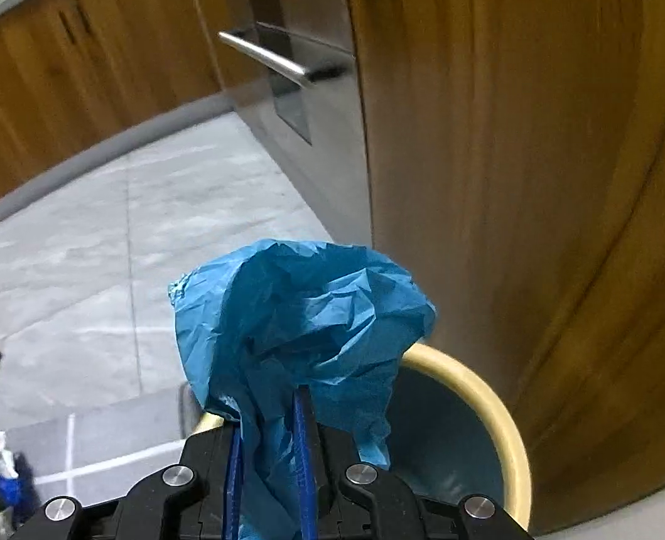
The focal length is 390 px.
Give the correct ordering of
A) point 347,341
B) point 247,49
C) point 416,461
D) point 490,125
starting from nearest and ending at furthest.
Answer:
point 347,341
point 490,125
point 416,461
point 247,49

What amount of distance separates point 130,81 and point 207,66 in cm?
28.2

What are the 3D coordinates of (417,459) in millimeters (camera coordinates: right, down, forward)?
(97, 200, 374)

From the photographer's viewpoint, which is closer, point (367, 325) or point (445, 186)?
point (367, 325)

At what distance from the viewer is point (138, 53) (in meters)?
1.06

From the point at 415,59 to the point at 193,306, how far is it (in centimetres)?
27.9

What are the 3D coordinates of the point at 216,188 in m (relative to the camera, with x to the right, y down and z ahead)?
(-0.309, -0.228, 1.005)

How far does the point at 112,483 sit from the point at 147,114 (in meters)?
1.32

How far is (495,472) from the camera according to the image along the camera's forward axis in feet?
0.81

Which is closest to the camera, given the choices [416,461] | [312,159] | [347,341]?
[347,341]

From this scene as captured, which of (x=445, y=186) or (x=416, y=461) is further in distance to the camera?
(x=416, y=461)

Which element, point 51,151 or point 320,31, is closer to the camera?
point 320,31

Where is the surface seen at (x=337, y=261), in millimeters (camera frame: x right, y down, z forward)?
(2, -3, 133)

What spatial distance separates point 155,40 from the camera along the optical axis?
3.480 ft

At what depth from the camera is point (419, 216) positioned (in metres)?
0.39

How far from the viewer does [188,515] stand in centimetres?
6.2

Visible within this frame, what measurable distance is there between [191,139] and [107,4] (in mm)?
602

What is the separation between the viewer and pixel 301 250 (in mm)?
124

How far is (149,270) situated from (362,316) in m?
0.80

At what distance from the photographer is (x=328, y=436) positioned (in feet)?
0.30

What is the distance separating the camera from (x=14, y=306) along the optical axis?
78.6 centimetres

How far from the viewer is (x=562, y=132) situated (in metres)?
0.18

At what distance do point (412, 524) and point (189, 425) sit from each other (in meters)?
0.30
